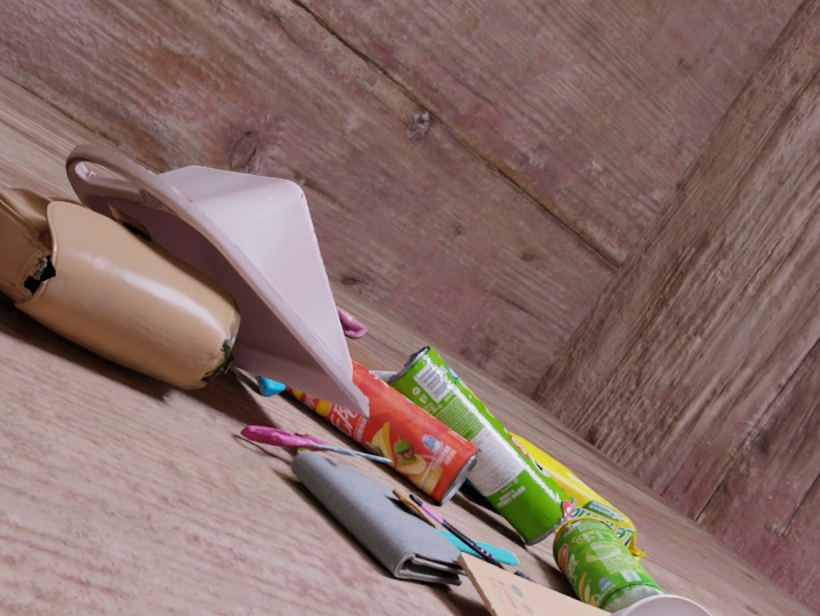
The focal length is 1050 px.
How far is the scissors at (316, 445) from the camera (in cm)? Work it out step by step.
Edge pixels: (239, 432), (391, 460)
True span across the view ≈ 12.5 cm
Span in the image = √((391 − 239)² + (460 − 432)²) = 155 px
Distance from the camera = focal length × true span / span in the image = 1050 × 12.5 / 155 = 84.7 cm
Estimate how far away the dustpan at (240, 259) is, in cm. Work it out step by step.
Edge pixels: (105, 148), (354, 411)
True span across the view ≈ 30.2 cm
Span in the image = √((354 − 105)² + (411 − 148)²) = 362 px
Distance from the camera = focal length × true span / span in the image = 1050 × 30.2 / 362 = 87.6 cm
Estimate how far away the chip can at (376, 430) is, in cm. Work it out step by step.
Edge pixels: (288, 386), (445, 502)
True span across the view ≈ 19.9 cm
Span in the image = √((445 − 288)² + (502 − 386)²) = 195 px
Distance from the camera = focal length × true span / span in the image = 1050 × 19.9 / 195 = 107.2 cm
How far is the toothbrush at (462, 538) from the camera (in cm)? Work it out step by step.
Edge pixels: (394, 490), (533, 580)
True span across the view ≈ 13.4 cm
Span in the image = √((533 − 394)² + (580 − 490)²) = 166 px
Distance from the camera = focal length × true span / span in the image = 1050 × 13.4 / 166 = 84.8 cm
